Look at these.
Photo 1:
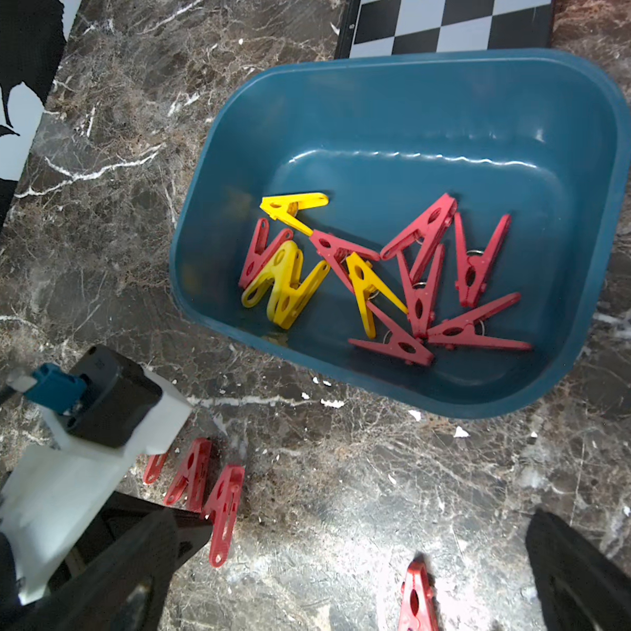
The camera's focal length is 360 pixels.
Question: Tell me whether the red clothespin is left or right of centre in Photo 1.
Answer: Right

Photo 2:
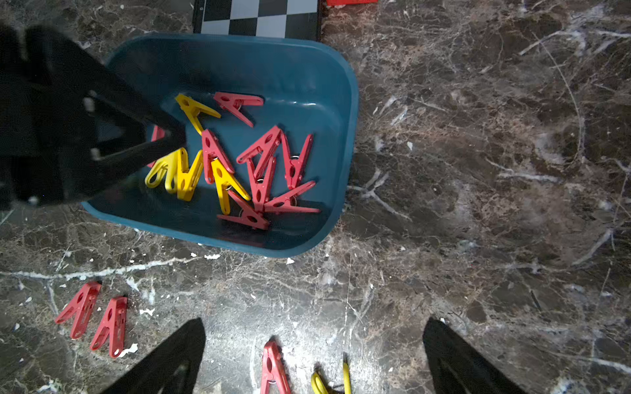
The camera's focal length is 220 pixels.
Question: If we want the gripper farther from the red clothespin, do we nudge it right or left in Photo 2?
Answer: Right

